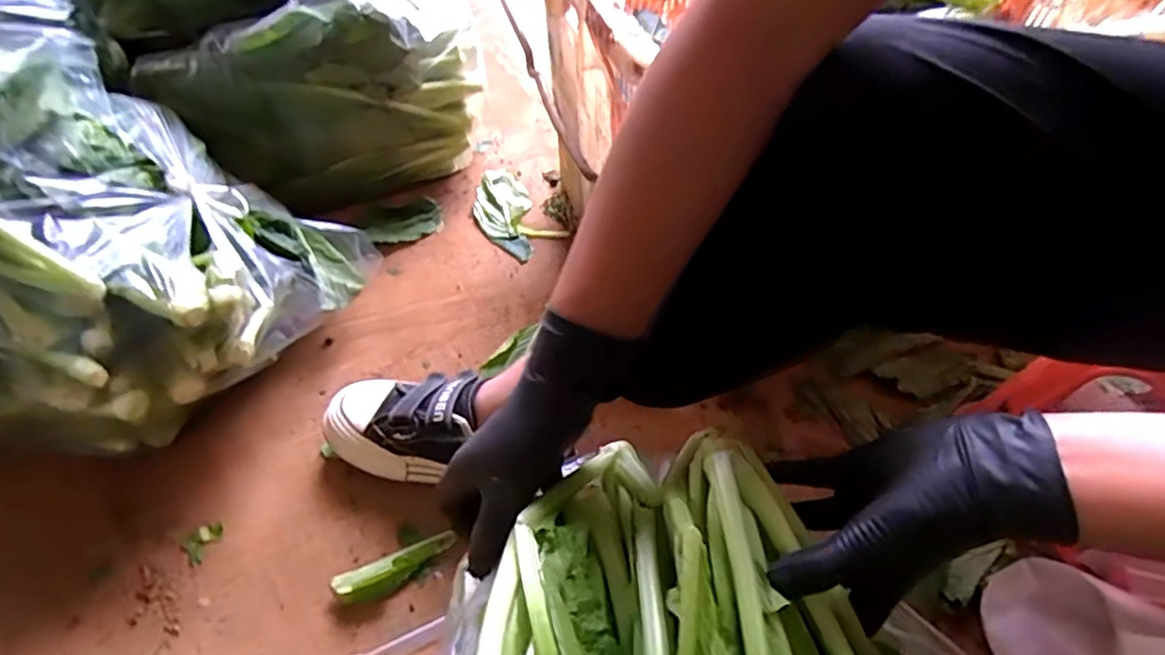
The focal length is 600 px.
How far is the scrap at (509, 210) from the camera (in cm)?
86.3
